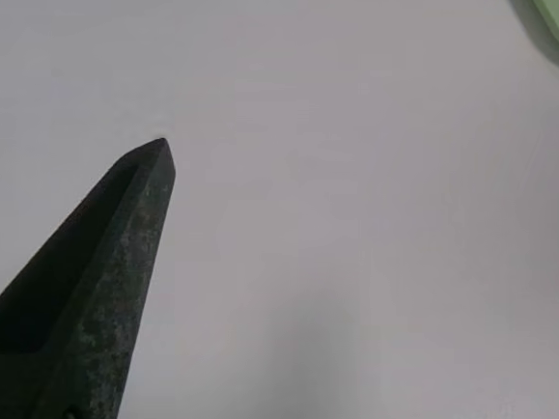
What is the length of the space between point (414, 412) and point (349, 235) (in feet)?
0.25

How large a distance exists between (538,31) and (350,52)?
94 mm

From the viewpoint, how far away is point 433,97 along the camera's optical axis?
28.6cm

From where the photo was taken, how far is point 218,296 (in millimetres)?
263

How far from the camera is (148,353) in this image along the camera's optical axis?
0.848ft

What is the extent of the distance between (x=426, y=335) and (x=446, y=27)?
155 mm

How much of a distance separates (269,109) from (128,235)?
0.20 metres

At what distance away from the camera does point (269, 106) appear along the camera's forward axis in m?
0.30

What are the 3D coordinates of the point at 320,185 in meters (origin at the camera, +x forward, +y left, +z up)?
(0.277, -0.019, 0.011)

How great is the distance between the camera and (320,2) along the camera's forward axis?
320 millimetres

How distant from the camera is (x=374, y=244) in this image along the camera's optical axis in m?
0.26

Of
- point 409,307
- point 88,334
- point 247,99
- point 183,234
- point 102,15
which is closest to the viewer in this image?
point 88,334

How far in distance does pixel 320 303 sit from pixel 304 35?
13.9 cm

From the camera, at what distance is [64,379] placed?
0.08m

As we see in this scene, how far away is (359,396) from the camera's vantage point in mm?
238

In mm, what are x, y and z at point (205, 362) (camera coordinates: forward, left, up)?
(253, 28, -60)

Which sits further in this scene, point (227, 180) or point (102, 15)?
point (102, 15)

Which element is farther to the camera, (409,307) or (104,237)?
(409,307)

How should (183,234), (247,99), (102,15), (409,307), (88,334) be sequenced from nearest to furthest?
(88,334) < (409,307) < (183,234) < (247,99) < (102,15)

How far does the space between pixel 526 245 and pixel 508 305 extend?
0.03m

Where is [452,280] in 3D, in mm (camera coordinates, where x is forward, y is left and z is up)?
(250, -71, -29)

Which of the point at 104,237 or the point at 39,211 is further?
the point at 39,211

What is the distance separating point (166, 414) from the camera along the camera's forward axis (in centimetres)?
24.8
